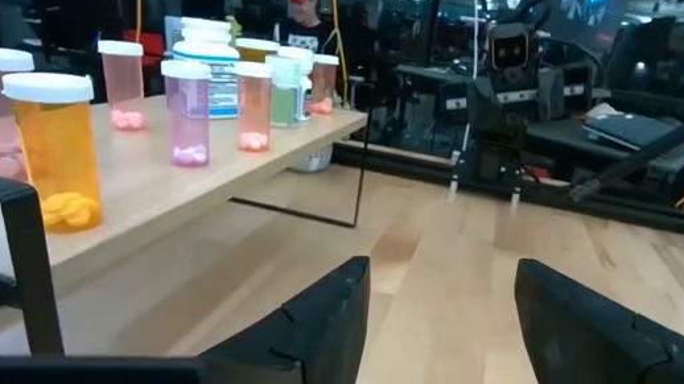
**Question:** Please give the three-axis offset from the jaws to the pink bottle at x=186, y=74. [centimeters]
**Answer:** Left by 15.3 cm; up by 4.0 cm; forward by 18.9 cm.

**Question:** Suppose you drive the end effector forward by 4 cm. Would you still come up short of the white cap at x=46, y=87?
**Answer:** Yes.

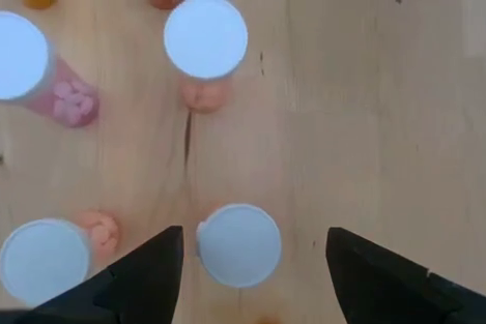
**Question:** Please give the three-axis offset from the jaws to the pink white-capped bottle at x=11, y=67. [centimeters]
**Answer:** Left by 7.1 cm; up by 5.4 cm; forward by 0.5 cm.

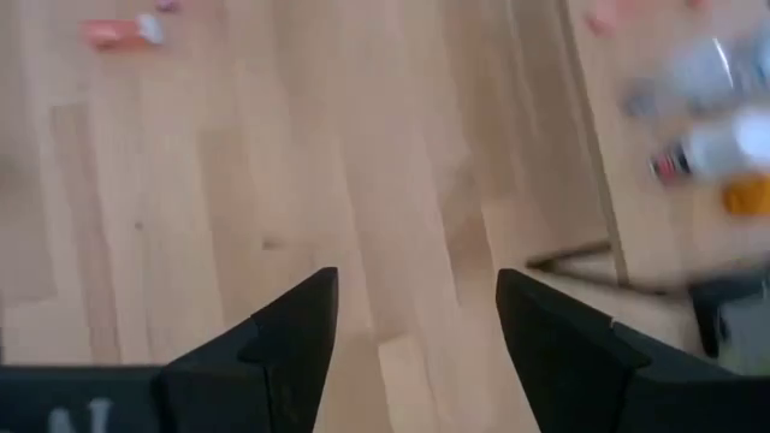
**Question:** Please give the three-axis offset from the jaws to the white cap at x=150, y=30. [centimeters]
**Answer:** Left by 24.1 cm; up by 9.3 cm; forward by 32.6 cm.

